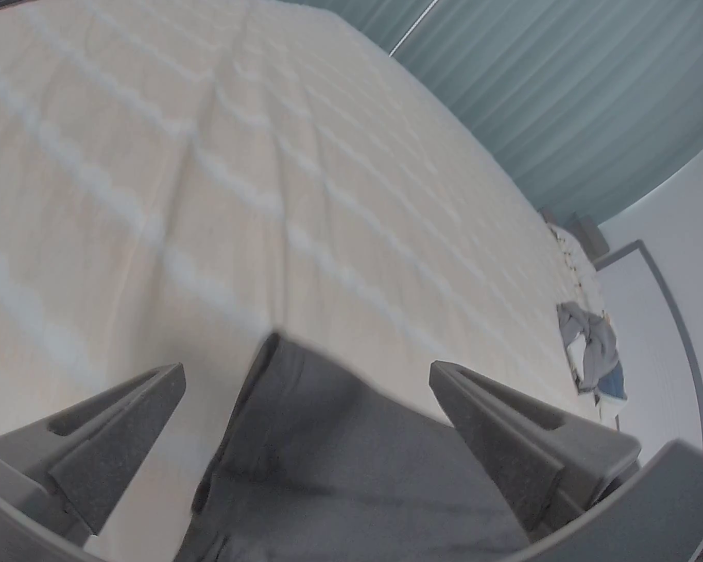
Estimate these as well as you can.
the point at (62, 280) depth ... 8.0 cm
the point at (66, 271) distance to camera ... 8.3 cm
depth of the point at (98, 374) ... 8.3 cm
the point at (122, 92) farther than the point at (96, 334) by ... 3.8 cm
the point at (62, 280) to the point at (98, 374) straight line ... 4.8 cm
Euclidean distance the point at (146, 201) to the point at (96, 334) ... 8.0 cm
foreground pick, the point at (146, 201) vs the point at (307, 43) ... the point at (146, 201)
